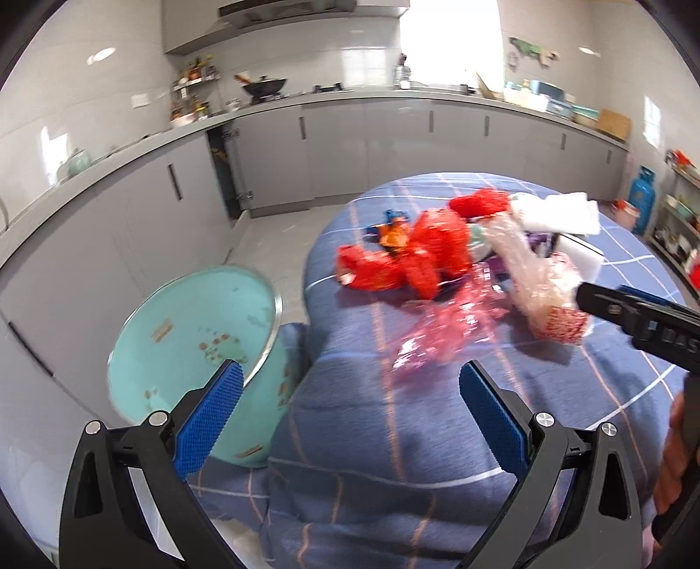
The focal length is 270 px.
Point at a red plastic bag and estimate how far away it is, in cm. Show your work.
Pixel: (361, 269)
Edges: (365, 290), (374, 252)
Apparent size = √((374 - 365)² + (290 - 252)²) = 39 px
Real size ≈ 3.1 cm
Distance = focal length · real size / apparent size = 270 · 3.1 / 39 = 21.5 cm
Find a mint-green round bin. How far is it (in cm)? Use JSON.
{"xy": [210, 317], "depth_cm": 35.4}
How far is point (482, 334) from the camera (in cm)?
19.1
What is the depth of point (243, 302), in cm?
33.8
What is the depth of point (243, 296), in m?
0.332
